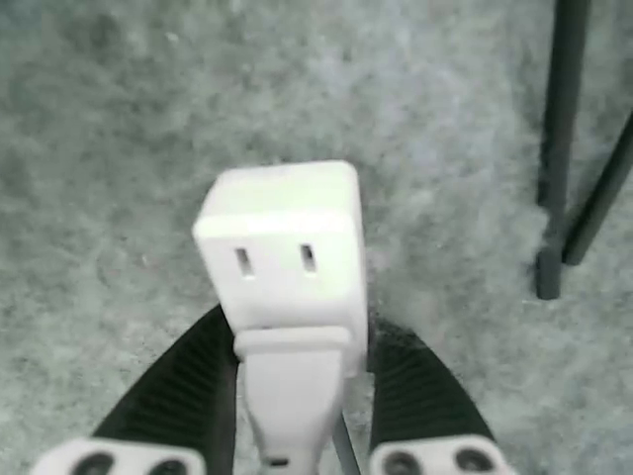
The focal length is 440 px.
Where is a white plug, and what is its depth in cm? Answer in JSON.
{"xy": [278, 230], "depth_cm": 9.0}
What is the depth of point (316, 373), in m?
0.10
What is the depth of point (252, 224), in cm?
9.0
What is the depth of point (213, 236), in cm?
9.1
